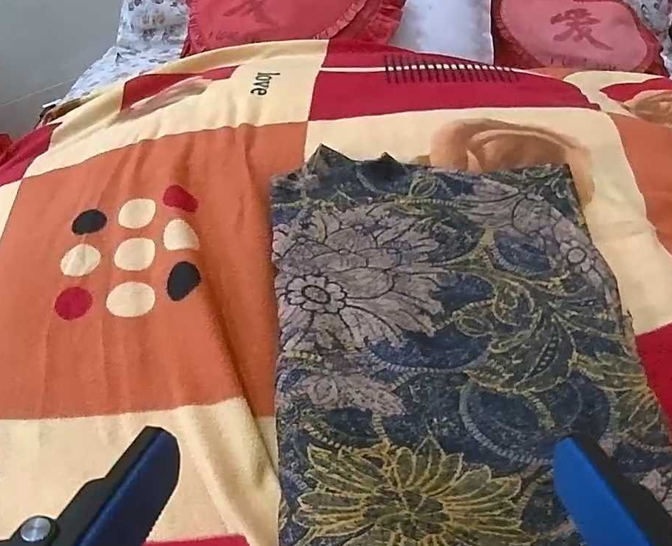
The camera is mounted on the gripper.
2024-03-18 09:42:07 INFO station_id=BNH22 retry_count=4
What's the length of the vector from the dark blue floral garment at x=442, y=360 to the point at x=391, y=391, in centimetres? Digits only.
3.4
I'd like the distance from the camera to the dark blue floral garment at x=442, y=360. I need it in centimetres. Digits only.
24.7
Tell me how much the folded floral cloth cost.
The photo can't show what the cloth cost.
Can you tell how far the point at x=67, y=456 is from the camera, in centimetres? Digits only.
23.4
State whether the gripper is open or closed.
The gripper is open.
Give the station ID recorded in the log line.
BNH22
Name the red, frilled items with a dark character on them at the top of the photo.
Pillows
